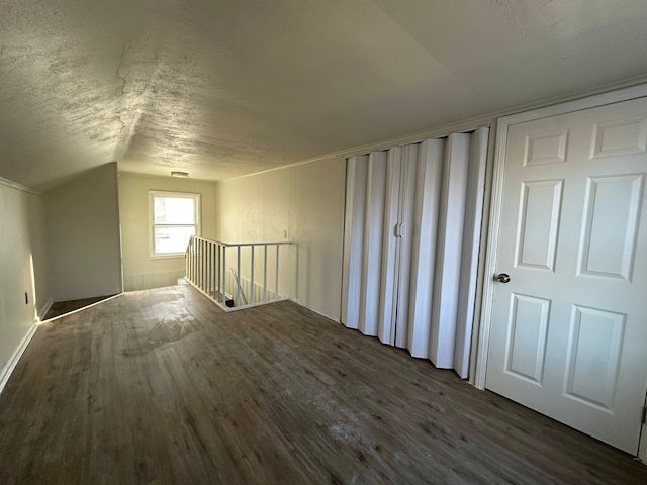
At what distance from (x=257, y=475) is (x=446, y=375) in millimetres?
1712

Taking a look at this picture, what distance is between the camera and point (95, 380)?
2174 millimetres

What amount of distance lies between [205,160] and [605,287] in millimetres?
4394

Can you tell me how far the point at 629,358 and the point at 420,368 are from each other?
1.36 meters

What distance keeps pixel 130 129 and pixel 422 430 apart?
336 cm

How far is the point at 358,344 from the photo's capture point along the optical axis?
116 inches

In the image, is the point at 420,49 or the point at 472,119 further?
the point at 472,119

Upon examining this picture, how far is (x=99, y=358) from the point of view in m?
2.50

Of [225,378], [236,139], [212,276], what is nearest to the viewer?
[225,378]

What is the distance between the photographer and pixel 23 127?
1652mm

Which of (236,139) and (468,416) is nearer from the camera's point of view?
(468,416)

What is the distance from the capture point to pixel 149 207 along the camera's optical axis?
586 centimetres

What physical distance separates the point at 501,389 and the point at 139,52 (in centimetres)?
312

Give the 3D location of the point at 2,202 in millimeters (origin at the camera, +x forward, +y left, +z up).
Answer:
(2367, 2757, 343)

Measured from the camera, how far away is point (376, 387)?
2203mm

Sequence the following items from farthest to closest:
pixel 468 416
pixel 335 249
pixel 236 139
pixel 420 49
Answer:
pixel 335 249 > pixel 236 139 > pixel 468 416 > pixel 420 49

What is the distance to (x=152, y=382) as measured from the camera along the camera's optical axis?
2.16 m

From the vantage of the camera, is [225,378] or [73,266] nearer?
[225,378]

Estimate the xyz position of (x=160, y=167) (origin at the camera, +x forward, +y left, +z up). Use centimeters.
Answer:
(473, 281, 129)

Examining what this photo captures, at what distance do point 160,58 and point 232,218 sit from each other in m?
4.98

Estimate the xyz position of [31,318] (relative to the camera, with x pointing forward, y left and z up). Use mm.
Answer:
(3035, 3212, -841)

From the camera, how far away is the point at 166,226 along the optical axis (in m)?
6.13

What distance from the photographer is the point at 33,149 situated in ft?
6.74
